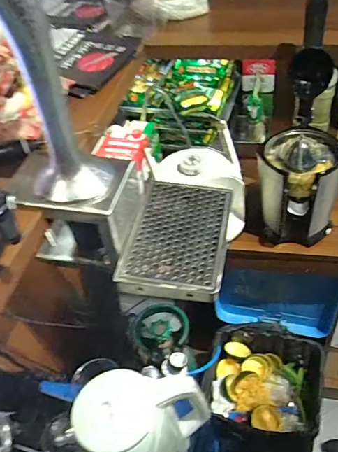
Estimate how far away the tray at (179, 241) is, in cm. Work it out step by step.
Endpoints: (177, 183), (164, 298)
Physical size ≈ 19.2 cm
Size in the image = √((177 − 164)² + (298 − 183)²) = 116 px
Focal length ≈ 400 px
Distance = focal length × physical size / size in the image = 400 × 19.2 / 116 = 66.2 cm
